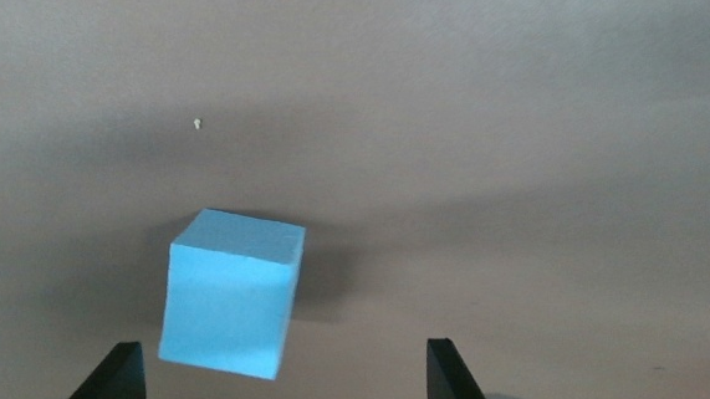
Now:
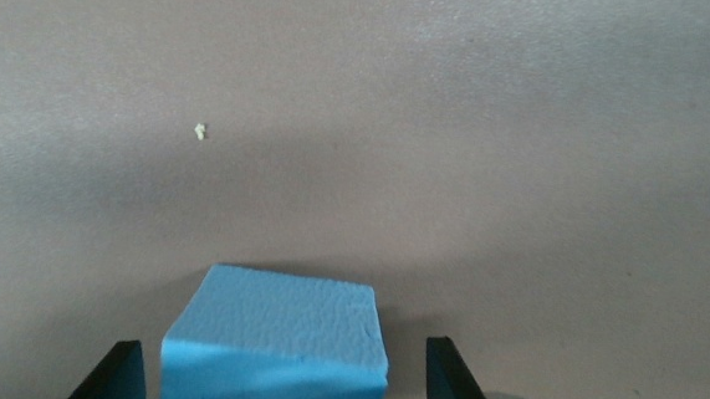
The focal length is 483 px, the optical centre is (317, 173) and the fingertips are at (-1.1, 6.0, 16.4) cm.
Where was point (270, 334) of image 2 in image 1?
[231, 246]
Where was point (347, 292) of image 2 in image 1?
[286, 229]
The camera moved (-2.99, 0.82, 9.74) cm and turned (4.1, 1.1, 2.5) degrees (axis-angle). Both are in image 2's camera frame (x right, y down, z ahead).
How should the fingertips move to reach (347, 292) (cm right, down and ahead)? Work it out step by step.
In image 1: (286, 229)
Lens distortion: small
With the camera's turn undone = (286, 229) rotated by (-4.1, -1.1, -2.5) degrees = (280, 266)
Disparity in x = 280 − 347 = -67 px
Pixels from centre = 280 − 317 = -37 px
Depth = (focal length × move right − pixels from centre × move ahead) / disparity = (483 × (-2.99) − (-37) × 9.74) / (-67) = (-1444.17 − (-360.38)) / (-67) = -1083.79 / (-67) = 16.2 cm
Right of the camera = (x − centre x) × depth / focal length = (347 − 317) × 16.2 / 483 = 1.0 cm
Down from the camera = (y − centre y) × depth / focal length = (292 − 173) × 16.2 / 483 = 4.0 cm
From the fingertips = (right, down, depth) − fingertips = (1.0, 4.0, 16.2) − (-1.1, 6.0, 16.4) = (2.1, -2.0, -0.2) cm
Would closing now pinch that exact spot? no
